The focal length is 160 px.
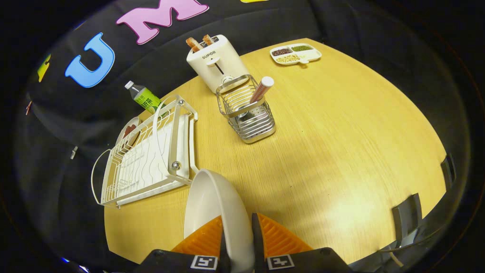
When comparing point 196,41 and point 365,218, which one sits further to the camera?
point 196,41

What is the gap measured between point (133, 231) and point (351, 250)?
0.52 metres

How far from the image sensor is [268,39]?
0.61 meters

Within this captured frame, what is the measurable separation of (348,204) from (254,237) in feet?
0.54

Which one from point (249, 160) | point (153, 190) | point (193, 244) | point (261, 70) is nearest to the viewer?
point (193, 244)

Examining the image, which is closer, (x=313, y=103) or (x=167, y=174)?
(x=167, y=174)

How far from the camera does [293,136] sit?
0.878 ft

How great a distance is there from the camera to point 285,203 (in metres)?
0.20

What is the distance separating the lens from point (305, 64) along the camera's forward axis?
37.8 centimetres

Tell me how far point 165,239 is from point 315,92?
50.3 centimetres

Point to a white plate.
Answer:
(213, 202)

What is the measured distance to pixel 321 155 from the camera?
0.739ft

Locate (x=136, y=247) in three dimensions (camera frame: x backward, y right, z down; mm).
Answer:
(-247, -309, 344)

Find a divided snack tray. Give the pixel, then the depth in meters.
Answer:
[295, 54], 0.398 meters

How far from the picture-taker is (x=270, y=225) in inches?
4.02

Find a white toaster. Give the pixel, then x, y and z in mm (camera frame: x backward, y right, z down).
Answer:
[215,63], at (-332, -62, -204)

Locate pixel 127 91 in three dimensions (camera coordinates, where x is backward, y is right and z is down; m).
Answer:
(-0.587, -0.563, -0.278)

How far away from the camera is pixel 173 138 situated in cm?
26.7

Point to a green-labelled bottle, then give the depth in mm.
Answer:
(144, 96), 412 mm

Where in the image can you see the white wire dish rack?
[149,154]

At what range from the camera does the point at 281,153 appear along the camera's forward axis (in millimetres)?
259

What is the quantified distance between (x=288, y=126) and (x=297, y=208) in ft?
0.55

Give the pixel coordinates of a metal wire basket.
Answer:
(246,112)
